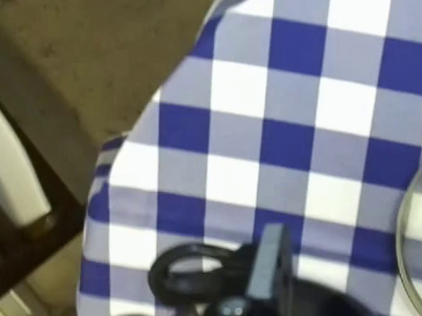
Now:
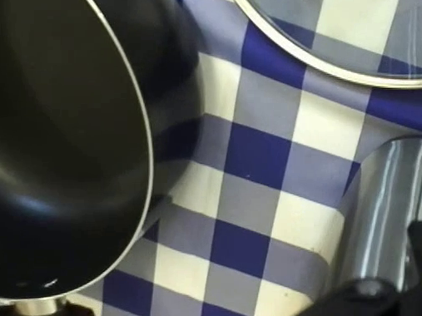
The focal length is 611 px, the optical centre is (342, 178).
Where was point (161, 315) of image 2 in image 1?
out of view
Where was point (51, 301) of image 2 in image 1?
out of view
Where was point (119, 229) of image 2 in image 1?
out of view
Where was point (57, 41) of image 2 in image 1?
out of view
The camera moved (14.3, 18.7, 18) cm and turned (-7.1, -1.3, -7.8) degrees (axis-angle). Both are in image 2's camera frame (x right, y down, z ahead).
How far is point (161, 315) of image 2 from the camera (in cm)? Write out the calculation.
In image 1: out of view, so can't triangulate
Depth by eye ≈ 52.1 cm
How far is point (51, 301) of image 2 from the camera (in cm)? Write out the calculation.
In image 1: out of view, so can't triangulate
Depth by eye ≈ 40.5 cm
